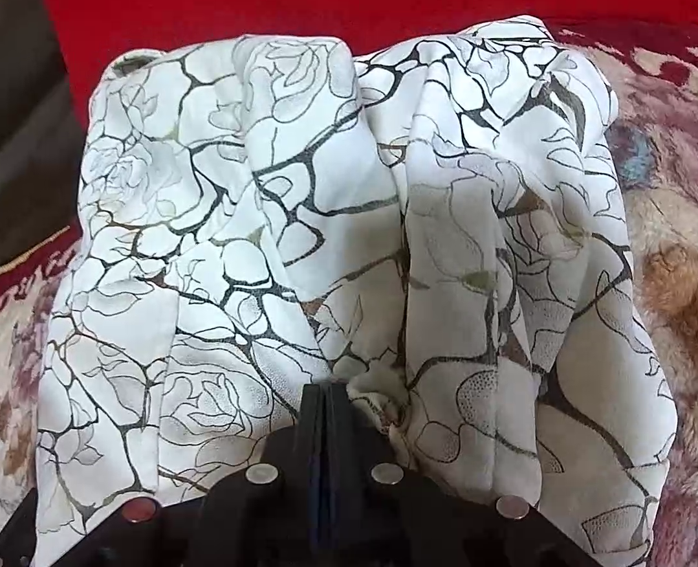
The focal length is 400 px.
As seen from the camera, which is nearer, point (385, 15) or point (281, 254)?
point (281, 254)

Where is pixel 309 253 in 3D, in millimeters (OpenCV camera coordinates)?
(-11, -9, 112)

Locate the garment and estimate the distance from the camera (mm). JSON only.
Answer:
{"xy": [291, 235], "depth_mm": 112}

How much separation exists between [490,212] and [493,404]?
48 millimetres

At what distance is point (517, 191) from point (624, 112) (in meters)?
0.094

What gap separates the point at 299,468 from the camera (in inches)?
3.07

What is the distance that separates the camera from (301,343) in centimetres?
11.5

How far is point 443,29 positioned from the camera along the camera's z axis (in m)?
0.214

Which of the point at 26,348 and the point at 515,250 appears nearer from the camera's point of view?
the point at 515,250

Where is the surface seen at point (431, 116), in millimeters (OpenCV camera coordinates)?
(27, -54, 119)

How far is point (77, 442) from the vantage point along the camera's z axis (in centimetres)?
10.1

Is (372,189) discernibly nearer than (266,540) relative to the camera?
No

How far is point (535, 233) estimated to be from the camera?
0.103m

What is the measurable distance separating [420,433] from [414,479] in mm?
16

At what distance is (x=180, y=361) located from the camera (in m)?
0.116

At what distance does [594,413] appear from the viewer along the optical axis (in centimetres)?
8.6

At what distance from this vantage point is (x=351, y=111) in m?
0.109

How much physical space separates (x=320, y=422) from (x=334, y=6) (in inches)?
10.02
